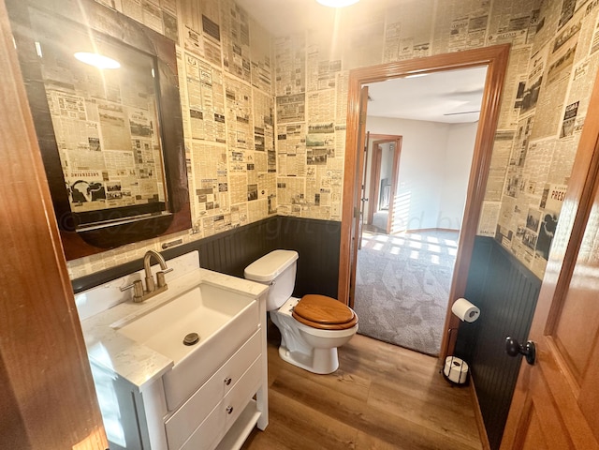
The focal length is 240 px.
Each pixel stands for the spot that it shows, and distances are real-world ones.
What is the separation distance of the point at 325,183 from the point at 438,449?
165 cm

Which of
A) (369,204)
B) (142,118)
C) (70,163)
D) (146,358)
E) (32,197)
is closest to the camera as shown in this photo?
(32,197)

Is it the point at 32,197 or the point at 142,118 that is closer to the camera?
the point at 32,197

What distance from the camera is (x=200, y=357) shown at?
0.81m

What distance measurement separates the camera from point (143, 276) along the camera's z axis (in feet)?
3.58

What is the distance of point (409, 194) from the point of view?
4980 millimetres

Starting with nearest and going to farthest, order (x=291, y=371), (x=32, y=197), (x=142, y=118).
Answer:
(x=32, y=197), (x=142, y=118), (x=291, y=371)

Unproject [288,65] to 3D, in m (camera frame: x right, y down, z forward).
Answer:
(-0.08, -1.15, 1.75)

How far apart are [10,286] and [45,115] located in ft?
2.59

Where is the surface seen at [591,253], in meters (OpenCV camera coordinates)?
(0.61, 0.06, 0.51)

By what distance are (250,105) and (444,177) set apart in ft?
15.5

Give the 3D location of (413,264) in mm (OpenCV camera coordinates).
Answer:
(1637, 573, 3498)

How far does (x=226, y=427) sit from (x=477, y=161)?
6.13 feet

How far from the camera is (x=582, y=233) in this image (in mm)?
551

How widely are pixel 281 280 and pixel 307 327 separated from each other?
347 mm

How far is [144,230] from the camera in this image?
1.07 m

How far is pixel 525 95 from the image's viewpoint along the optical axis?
1.27 meters

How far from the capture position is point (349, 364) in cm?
174

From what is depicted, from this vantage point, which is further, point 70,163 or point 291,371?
point 291,371

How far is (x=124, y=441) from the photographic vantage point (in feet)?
2.50

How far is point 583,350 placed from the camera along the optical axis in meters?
0.51

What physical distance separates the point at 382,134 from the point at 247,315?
4.49m

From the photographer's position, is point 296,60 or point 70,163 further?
point 296,60
